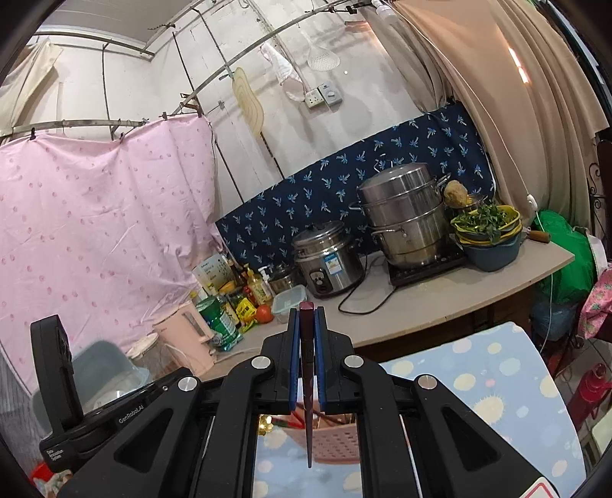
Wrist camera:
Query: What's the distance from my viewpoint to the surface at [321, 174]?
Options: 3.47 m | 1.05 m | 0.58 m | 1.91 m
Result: 1.05 m
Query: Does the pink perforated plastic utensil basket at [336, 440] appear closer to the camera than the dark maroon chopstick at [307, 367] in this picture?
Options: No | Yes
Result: No
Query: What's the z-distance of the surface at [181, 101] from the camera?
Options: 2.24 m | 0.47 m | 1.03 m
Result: 1.03 m
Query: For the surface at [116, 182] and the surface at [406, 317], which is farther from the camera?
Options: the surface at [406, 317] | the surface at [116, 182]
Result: the surface at [116, 182]
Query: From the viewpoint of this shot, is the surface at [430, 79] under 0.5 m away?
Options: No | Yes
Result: No
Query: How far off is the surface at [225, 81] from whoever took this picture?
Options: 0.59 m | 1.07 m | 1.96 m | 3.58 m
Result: 1.07 m
